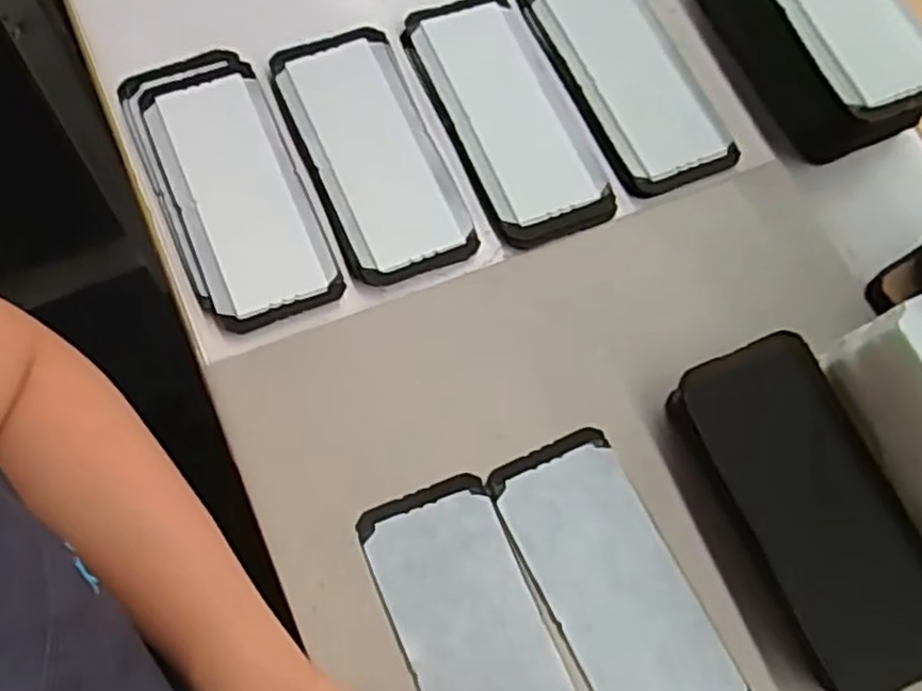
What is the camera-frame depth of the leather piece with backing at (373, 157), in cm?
44.0
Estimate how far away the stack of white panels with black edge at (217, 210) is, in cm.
42.9
